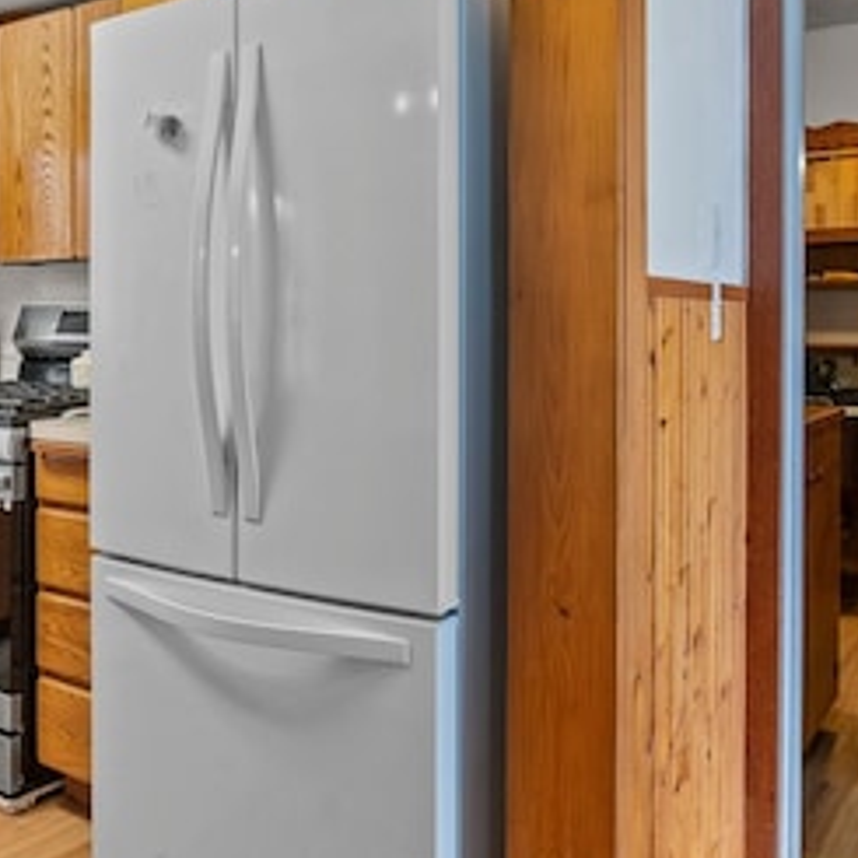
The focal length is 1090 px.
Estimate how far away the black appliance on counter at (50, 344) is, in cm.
346.4
